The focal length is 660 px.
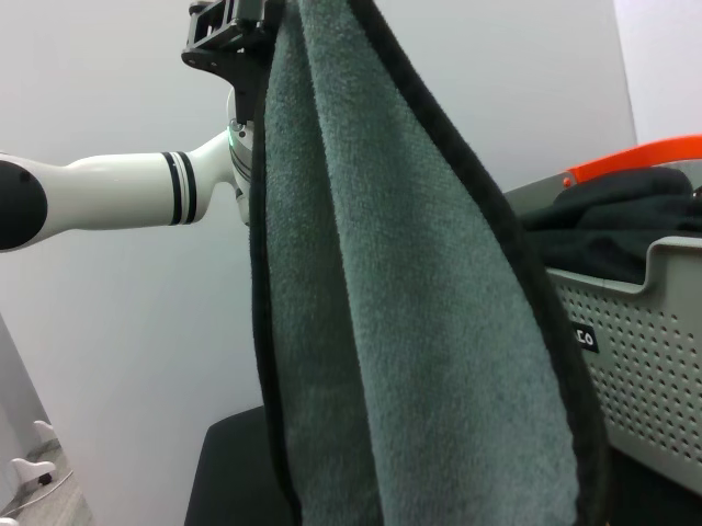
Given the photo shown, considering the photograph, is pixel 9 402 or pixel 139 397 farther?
pixel 9 402

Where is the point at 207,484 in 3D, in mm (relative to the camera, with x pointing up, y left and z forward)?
(-218, 149, 662)

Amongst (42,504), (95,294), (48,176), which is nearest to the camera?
(48,176)

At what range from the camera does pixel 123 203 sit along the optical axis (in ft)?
1.471

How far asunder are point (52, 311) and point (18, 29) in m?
0.315

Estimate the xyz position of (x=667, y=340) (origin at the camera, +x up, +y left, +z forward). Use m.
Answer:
(-0.047, -0.193, 0.419)

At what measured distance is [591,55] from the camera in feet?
2.561

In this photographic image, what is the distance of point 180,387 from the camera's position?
2.681 ft

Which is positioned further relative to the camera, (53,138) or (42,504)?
(42,504)

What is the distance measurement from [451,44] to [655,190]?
33.6 cm

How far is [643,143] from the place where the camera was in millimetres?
793

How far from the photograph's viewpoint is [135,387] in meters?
0.817

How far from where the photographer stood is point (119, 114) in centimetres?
73.5

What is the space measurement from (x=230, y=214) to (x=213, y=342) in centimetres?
15.9

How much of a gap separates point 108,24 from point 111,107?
0.285ft

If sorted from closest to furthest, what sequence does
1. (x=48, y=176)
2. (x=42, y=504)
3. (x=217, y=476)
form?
1. (x=48, y=176)
2. (x=217, y=476)
3. (x=42, y=504)

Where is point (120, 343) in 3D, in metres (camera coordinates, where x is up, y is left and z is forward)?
(-0.094, 0.285, 0.801)

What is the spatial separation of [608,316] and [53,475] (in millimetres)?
2759

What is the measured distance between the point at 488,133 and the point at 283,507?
1.536ft

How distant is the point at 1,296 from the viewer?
779 millimetres

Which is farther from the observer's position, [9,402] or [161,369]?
[9,402]

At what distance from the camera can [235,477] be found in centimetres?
66.1

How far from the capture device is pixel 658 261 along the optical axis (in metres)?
0.397
